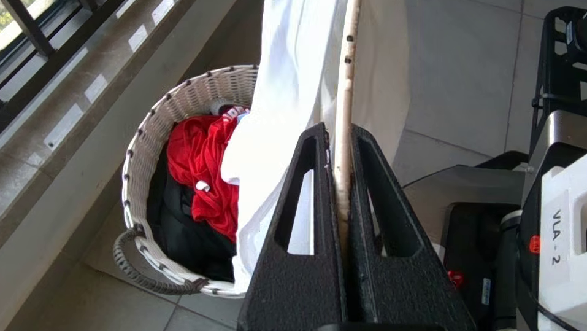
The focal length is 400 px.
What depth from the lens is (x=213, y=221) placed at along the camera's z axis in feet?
1.924

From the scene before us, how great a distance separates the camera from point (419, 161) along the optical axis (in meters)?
1.017

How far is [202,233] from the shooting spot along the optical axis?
600 mm

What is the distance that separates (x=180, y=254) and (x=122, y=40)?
0.478m

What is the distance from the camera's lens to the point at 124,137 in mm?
883

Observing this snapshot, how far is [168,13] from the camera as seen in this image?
85.4cm

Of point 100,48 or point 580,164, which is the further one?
point 100,48

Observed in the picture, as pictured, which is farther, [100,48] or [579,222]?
[100,48]

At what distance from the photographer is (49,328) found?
0.812m

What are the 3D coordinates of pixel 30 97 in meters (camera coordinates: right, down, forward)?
(-0.461, -0.118, 0.697)

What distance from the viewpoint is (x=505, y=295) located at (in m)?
0.519

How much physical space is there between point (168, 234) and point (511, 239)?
1.615 ft

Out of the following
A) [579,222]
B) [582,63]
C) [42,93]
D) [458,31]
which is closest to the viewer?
[579,222]

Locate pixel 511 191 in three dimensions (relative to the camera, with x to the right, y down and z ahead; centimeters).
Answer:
(38.5, 4.6, 69.4)

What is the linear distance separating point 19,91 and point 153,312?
48.9cm

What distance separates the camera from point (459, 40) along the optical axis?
120.7 cm

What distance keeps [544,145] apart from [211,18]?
2.867 ft
